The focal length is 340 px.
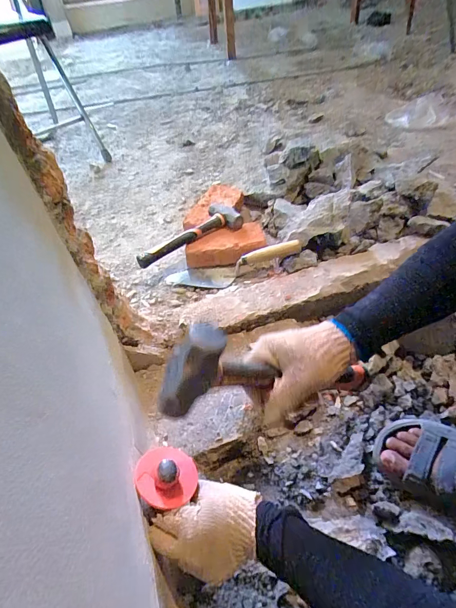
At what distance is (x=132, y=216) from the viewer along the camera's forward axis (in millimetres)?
1062

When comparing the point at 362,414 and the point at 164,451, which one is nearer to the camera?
the point at 164,451

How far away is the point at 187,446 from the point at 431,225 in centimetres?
72.5

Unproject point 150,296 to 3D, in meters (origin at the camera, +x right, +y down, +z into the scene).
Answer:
(-0.184, -0.018, 0.818)

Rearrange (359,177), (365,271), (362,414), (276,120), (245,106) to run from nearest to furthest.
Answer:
(362,414), (365,271), (359,177), (276,120), (245,106)

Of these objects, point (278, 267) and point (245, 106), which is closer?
point (278, 267)

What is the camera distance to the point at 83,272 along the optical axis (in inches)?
19.38

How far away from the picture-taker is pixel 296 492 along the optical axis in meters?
0.56

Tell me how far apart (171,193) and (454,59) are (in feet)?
5.67

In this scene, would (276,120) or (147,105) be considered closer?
(276,120)

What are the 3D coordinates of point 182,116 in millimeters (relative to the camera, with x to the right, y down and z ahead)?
(-216, -888, 1628)

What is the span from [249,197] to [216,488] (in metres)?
0.81

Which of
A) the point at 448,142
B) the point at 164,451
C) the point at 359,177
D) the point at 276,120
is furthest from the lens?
the point at 276,120

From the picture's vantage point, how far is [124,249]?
0.96 m

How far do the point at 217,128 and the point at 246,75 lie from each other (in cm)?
61.9

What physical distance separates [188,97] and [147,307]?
1453 mm

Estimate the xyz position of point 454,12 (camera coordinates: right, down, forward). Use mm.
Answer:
(1267, -1631, 1917)

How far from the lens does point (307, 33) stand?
223.9 cm

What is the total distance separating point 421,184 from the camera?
82.7cm

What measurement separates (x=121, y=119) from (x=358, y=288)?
57.61 inches

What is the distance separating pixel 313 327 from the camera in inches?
15.98

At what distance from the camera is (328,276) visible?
761 mm

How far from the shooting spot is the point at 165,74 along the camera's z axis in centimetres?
211.6
